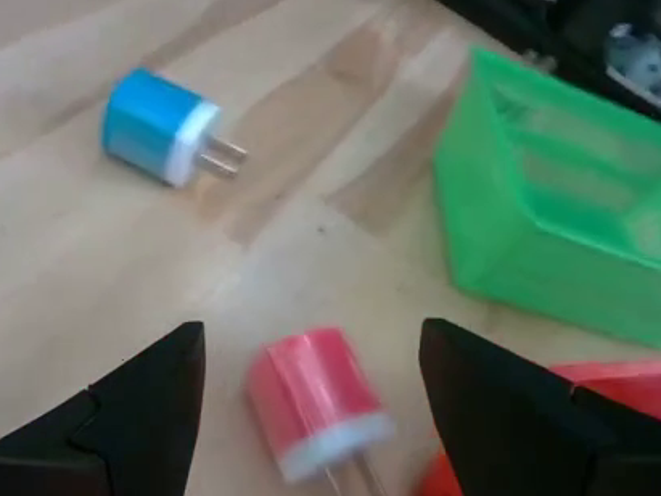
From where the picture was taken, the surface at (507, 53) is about 41.8 centimeters away.
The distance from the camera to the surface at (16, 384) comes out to 13.4 centimeters.
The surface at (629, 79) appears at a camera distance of 42.1 centimeters.
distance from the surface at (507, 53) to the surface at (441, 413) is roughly 38.4 centimeters
